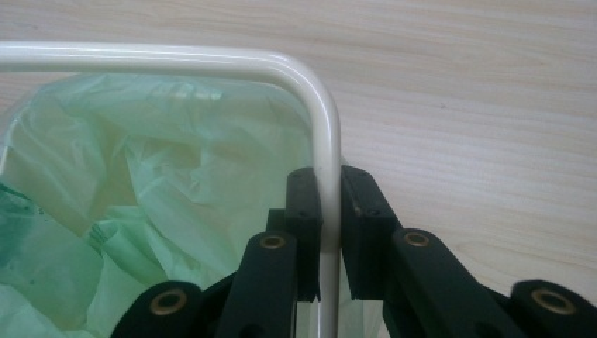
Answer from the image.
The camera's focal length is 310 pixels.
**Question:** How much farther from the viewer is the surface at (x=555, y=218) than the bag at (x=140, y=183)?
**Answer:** 0.076m.

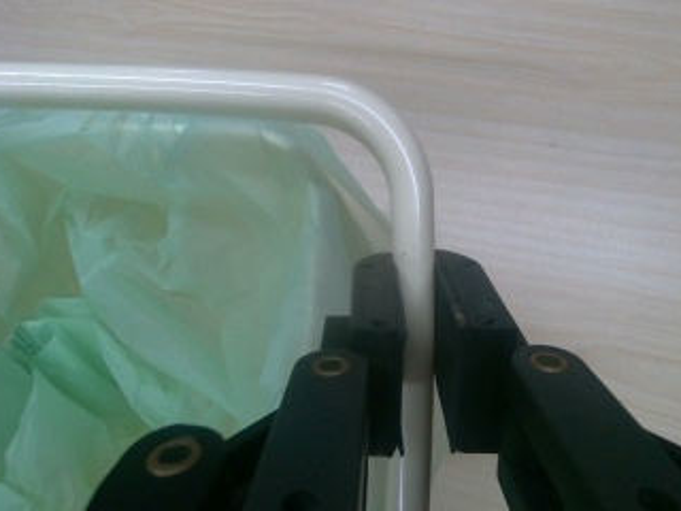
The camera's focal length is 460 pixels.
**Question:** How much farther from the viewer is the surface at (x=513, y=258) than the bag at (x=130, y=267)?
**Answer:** 0.083m.

